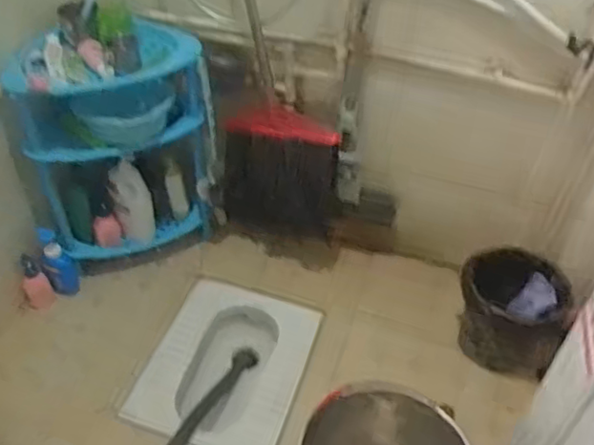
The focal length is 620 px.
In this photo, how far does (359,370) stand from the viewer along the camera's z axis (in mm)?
1670

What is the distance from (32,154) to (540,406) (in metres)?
1.297

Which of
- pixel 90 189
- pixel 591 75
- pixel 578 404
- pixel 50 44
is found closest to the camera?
pixel 578 404

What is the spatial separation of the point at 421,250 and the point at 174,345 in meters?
0.767

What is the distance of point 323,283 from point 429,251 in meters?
0.322

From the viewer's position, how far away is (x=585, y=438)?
2.379 feet

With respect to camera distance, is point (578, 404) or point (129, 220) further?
point (129, 220)

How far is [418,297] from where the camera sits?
5.922 feet

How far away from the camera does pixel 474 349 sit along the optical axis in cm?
166.7

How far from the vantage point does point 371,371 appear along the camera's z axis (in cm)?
167.2

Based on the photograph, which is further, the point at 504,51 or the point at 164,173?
the point at 164,173

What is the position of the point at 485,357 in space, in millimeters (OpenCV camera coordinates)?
(484, 350, 1646)

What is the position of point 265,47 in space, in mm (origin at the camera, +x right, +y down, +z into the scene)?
(-84, -447, 1582)

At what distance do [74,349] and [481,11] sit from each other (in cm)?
130.2

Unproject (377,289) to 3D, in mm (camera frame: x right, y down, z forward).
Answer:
(230, 195, 1819)

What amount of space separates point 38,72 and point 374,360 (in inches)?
45.41

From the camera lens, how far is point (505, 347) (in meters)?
1.642

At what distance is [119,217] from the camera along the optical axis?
1.822 meters

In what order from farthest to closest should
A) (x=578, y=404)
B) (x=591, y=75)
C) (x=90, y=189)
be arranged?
(x=90, y=189), (x=591, y=75), (x=578, y=404)

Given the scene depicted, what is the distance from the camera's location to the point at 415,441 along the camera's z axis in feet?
4.249

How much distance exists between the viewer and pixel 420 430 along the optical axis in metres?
1.284

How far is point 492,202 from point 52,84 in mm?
1164

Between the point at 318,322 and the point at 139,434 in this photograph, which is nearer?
the point at 139,434
